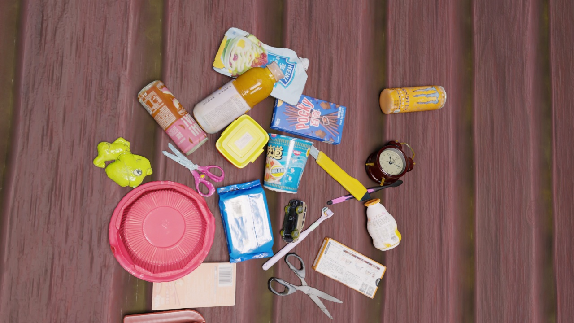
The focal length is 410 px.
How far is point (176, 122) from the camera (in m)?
0.764
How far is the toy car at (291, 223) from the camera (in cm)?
85.5
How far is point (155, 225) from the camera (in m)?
0.724
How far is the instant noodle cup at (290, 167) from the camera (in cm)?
83.7
